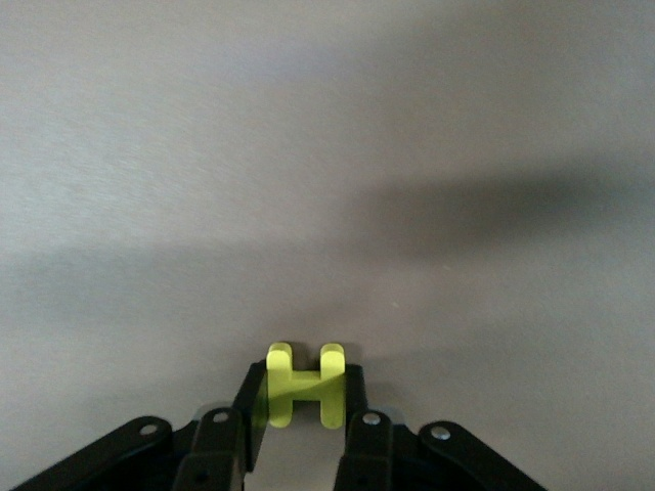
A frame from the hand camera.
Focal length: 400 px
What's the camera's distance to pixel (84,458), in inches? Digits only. 3.8
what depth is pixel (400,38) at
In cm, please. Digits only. 13.8
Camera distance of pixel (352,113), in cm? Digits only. 14.2
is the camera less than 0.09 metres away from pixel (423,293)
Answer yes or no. No.
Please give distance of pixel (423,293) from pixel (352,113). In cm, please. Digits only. 7.1
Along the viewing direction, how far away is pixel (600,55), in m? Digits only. 0.137
